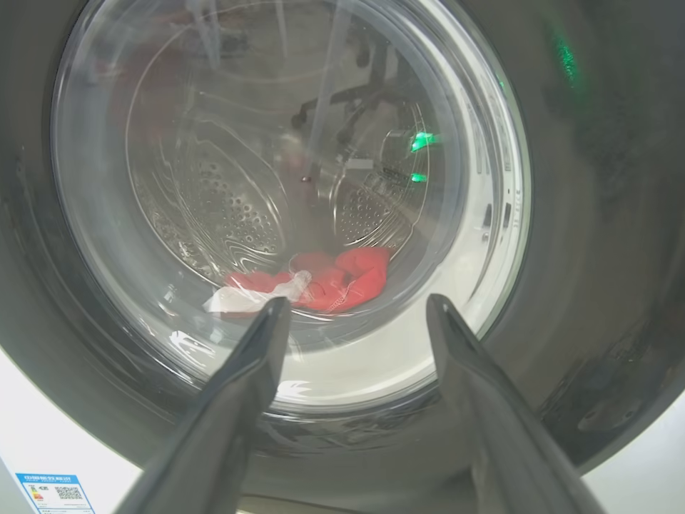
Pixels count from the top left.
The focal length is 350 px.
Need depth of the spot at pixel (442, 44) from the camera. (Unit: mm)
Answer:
about 240 mm
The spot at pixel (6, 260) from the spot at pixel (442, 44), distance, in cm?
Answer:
about 35.0 cm
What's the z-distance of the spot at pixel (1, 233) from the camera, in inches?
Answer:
about 9.7 in
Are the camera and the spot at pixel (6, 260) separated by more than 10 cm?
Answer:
yes
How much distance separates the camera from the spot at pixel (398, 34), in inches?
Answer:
about 9.6 in
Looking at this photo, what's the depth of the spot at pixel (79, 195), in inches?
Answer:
about 11.3 in
